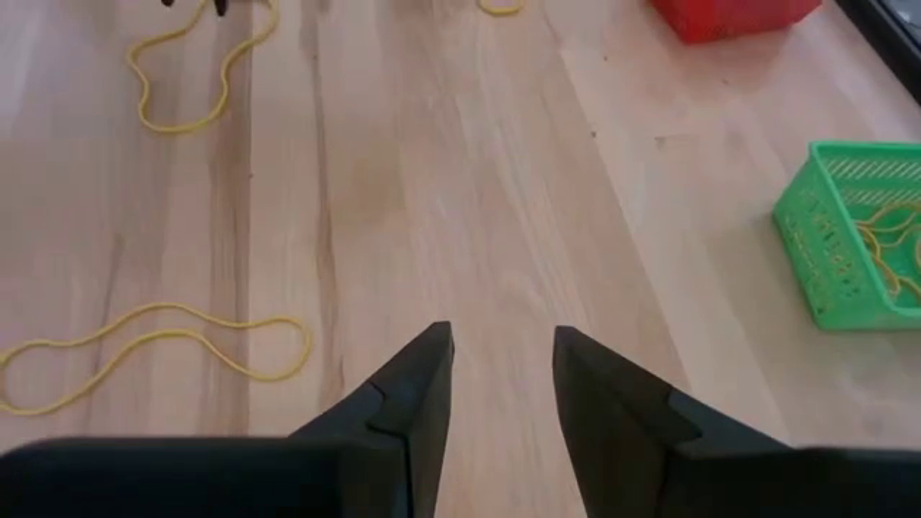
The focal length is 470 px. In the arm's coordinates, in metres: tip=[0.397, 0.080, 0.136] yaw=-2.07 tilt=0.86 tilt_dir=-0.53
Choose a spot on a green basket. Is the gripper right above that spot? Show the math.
Green basket: at (858, 177)
Going straight down, the gripper lands at: (472, 433)
Gap right in the picture ≈ 0.251 m
Gap up in the picture ≈ 0.158 m
Picture right, in the arm's axes = (cos(yaw), sin(yaw)) = (cos(-2.07), sin(-2.07)) = (-0.479, -0.878)
Picture up, in the arm's axes = (-sin(yaw), cos(yaw)) = (0.878, -0.479)
Move = gap right × picture right + gap up × picture up = 0.251 × (-0.479, -0.878) + 0.158 × (0.878, -0.479) = (0.018, -0.296) m
Target = tip + move = (0.397, 0.080) + (0.018, -0.296) = (0.415, -0.216) m
Length of the move = √(0.018² + (-0.296)²) = 0.297 m
Lined up (within 0.02 m)? 0.297 ≥ 0.02, so no
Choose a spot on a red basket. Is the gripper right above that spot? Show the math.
Red basket: at (705, 20)
Going straight down, the gripper lands at: (472, 433)
Gap right in the picture ≈ 0.190 m
Gap up in the picture ≈ 0.316 m
Picture right, in the arm's axes = (cos(yaw), sin(yaw)) = (cos(-2.07), sin(-2.07)) = (-0.479, -0.878)
Picture up, in the arm's axes = (-sin(yaw), cos(yaw)) = (0.878, -0.479)
Move = gap right × picture right + gap up × picture up = 0.190 × (-0.479, -0.878) + 0.316 × (0.878, -0.479) = (0.186, -0.318) m
Target = tip + move = (0.397, 0.080) + (0.186, -0.318) = (0.583, -0.238) m
Length of the move = √(0.186² + (-0.318)²) = 0.368 m
Lined up (within 0.02 m)? 0.368 ≥ 0.02, so no
